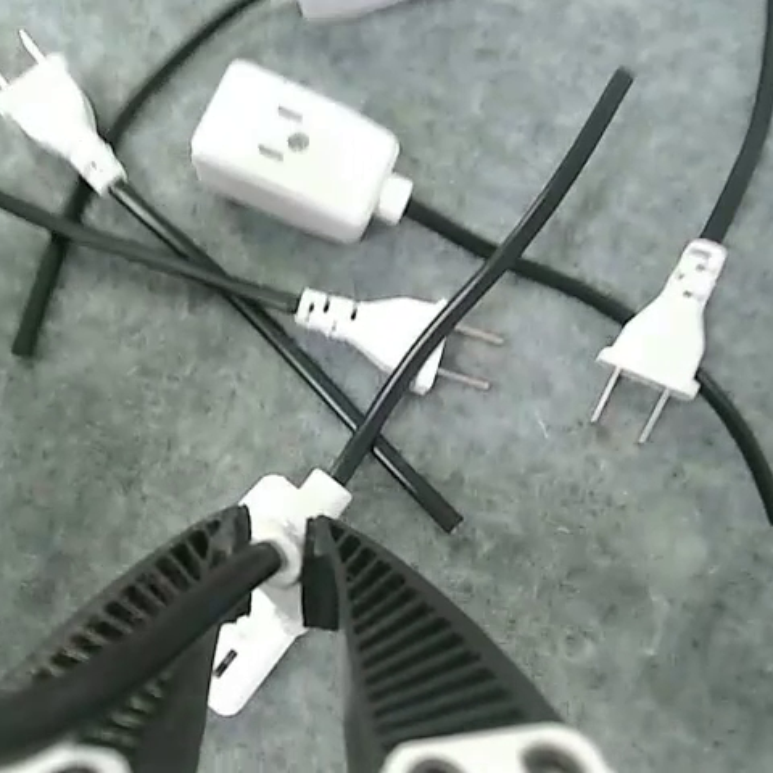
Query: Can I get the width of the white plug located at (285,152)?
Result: 1.2 in
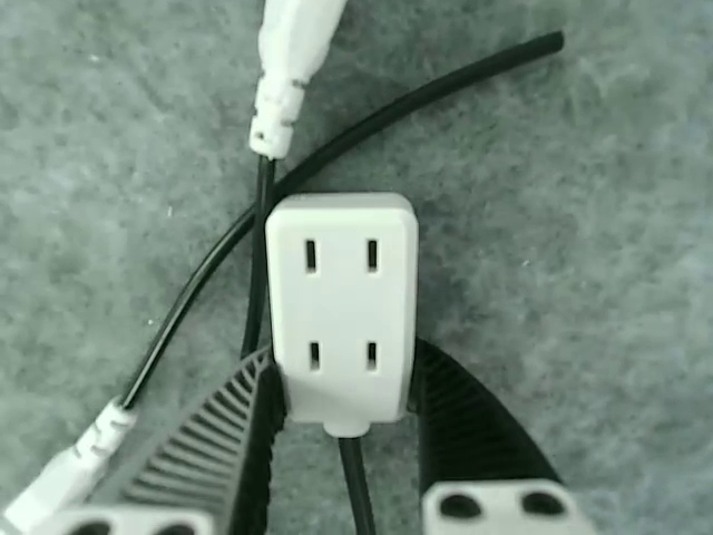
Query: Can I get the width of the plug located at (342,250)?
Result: 1.1 in
